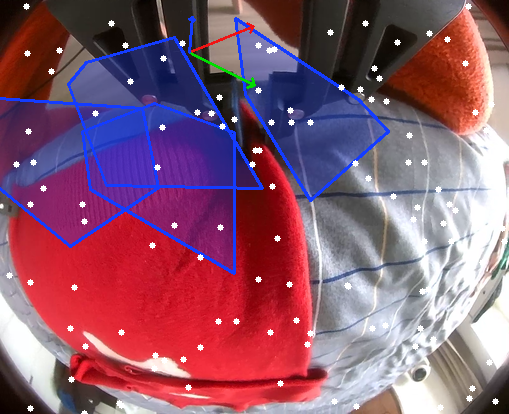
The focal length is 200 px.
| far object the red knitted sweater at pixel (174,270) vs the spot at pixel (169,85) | the red knitted sweater at pixel (174,270) |
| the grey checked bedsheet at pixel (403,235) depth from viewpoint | 0.104 metres |
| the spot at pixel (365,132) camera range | 0.100 metres |
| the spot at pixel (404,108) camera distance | 0.100 metres |
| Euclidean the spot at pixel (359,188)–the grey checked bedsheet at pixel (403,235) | 0.050 metres |
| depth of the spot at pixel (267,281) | 0.108 metres |
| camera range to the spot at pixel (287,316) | 0.110 metres |
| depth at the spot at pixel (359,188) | 0.102 metres |
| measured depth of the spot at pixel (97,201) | 0.095 metres |
